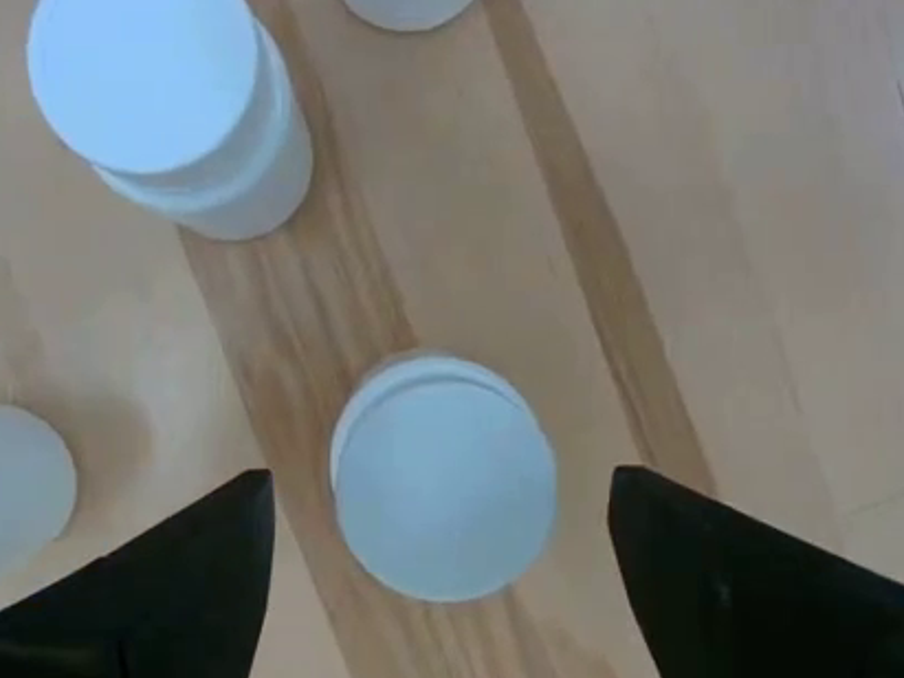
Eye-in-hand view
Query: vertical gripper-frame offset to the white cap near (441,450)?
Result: 0.7 centimetres up.
